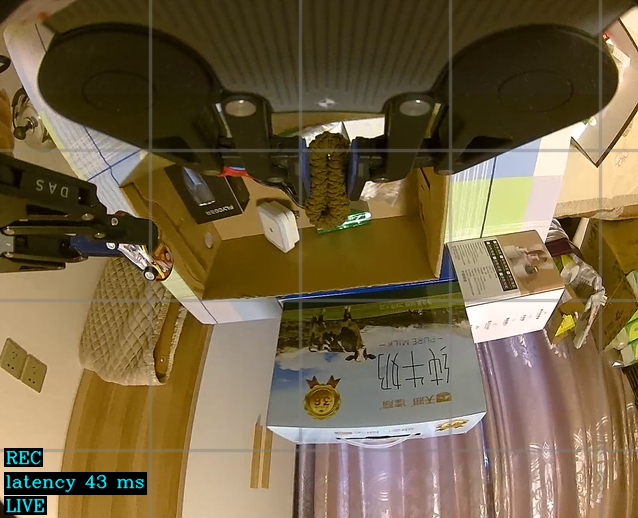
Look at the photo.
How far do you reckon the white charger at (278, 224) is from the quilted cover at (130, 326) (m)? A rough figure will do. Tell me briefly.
0.57 metres

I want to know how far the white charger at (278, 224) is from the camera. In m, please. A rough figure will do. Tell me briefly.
Roughly 0.39 metres.

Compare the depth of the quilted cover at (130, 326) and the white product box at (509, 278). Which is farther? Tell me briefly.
The quilted cover is further.

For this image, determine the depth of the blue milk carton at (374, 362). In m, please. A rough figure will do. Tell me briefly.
It's about 0.36 metres away.

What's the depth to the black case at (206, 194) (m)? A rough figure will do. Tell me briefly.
0.36 metres or so.

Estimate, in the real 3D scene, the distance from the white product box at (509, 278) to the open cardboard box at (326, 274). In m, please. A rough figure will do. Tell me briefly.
approx 0.28 metres

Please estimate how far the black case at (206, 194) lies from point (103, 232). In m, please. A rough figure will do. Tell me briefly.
Estimated: 0.23 metres.

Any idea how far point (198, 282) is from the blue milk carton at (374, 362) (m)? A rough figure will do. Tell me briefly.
~0.26 metres

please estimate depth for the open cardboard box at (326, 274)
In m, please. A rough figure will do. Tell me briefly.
Depth: 0.38 metres.

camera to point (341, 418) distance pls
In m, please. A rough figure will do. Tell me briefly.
0.32 metres from the camera.

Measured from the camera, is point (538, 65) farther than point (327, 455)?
no

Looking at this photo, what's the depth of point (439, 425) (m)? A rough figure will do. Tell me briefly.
Its depth is about 0.30 metres.

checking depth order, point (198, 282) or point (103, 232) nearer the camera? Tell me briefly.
Point (103, 232), by the look of it.

